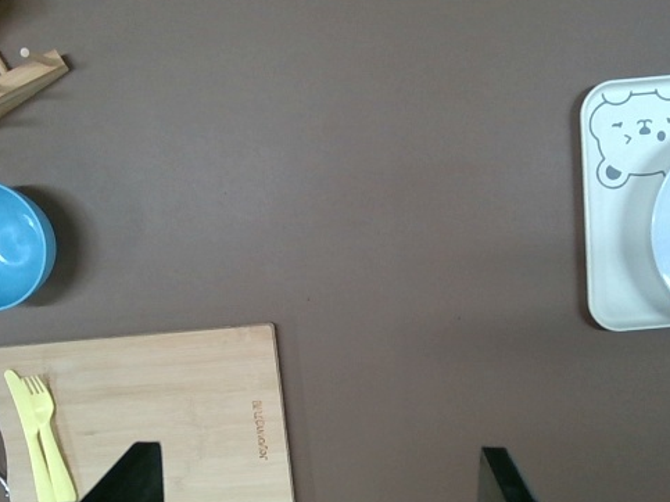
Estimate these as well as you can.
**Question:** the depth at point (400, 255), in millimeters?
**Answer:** 589

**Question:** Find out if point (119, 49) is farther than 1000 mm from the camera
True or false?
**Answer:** false

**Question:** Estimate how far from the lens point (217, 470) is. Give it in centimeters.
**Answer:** 60.4

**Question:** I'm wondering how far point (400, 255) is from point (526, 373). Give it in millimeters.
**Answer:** 195

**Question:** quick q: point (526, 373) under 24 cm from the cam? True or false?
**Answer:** false

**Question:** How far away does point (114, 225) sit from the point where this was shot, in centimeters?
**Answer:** 60.5

